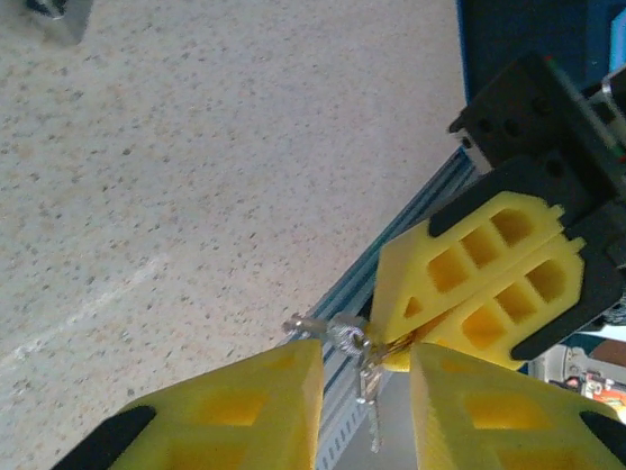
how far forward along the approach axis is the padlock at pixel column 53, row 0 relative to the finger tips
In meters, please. 0.130
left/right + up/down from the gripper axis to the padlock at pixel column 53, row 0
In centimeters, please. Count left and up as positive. +13.2, +6.6
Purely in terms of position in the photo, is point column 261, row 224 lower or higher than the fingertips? higher
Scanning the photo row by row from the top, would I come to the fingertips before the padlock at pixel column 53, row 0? no
